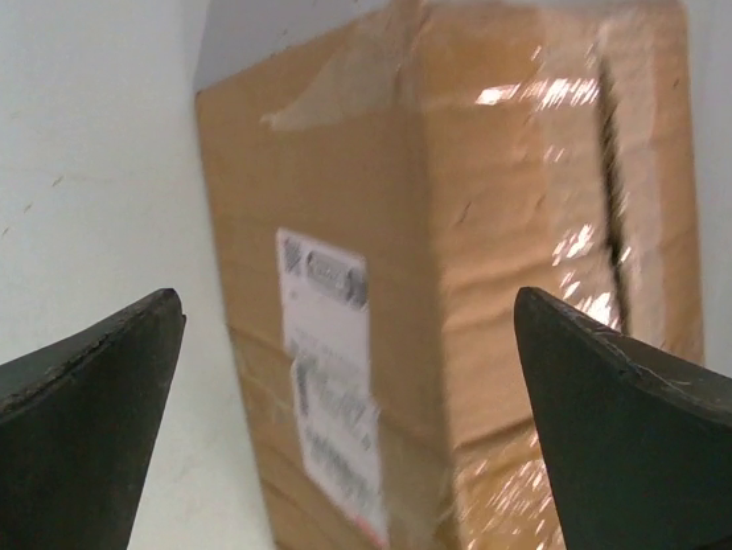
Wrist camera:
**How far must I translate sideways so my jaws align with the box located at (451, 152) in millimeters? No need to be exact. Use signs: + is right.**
29

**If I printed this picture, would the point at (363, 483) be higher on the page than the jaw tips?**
no

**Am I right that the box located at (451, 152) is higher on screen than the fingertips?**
yes

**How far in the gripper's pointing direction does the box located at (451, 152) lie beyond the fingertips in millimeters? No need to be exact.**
37

